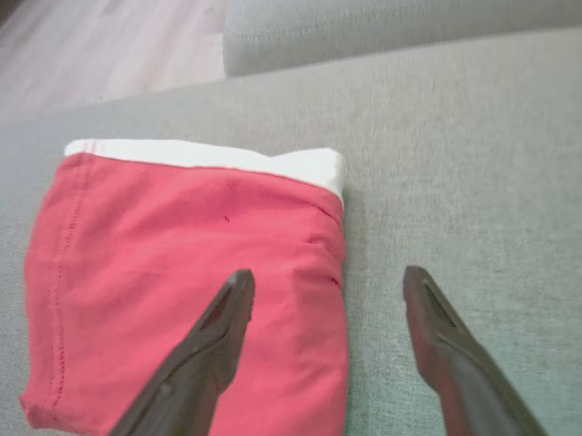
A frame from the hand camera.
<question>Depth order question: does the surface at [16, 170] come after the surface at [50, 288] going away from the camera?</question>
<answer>Yep</answer>
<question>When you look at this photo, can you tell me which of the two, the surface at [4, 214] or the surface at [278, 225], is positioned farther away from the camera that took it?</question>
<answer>Looks like the surface at [4, 214].</answer>
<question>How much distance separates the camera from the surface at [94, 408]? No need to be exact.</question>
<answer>Approximately 0.16m.</answer>
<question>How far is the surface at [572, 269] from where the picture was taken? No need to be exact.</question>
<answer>Somewhere near 0.15m.</answer>
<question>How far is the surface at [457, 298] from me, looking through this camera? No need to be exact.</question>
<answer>0.16m.</answer>
